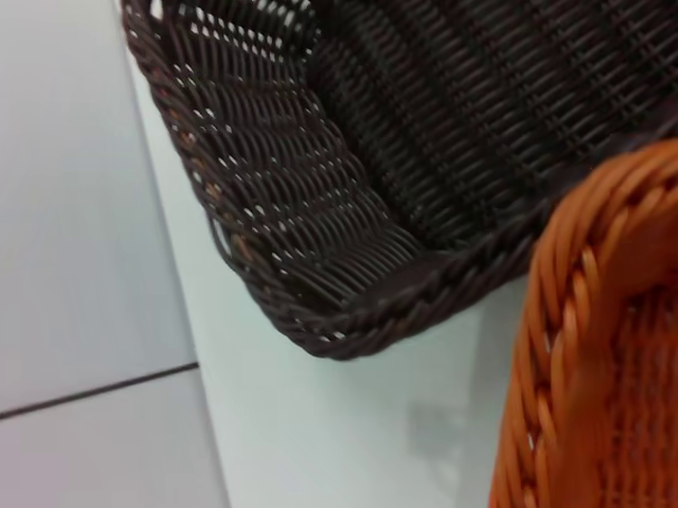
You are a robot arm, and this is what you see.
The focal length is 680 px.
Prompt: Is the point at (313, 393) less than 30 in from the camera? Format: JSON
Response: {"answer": true}

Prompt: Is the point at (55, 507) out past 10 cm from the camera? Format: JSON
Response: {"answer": true}

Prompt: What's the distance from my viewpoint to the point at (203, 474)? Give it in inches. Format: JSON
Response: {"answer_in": 16.8}

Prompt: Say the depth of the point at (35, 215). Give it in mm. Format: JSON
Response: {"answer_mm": 421}

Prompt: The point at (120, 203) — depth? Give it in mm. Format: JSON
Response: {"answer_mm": 462}

